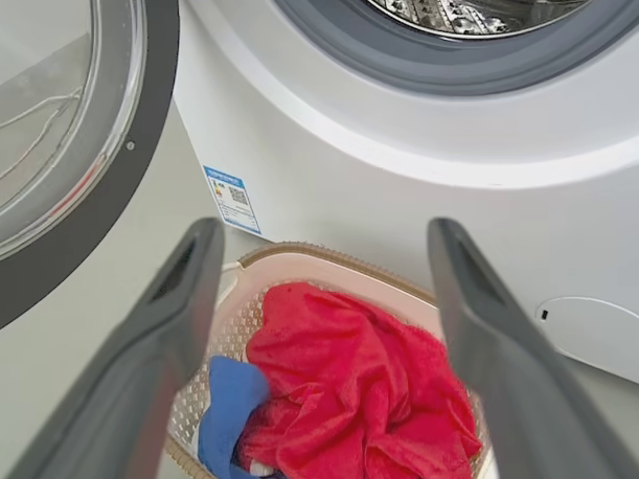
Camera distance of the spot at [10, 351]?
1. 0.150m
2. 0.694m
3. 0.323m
2

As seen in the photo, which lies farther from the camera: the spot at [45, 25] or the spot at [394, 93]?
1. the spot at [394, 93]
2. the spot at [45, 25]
1

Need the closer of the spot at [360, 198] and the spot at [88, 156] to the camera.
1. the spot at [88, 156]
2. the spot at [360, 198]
1

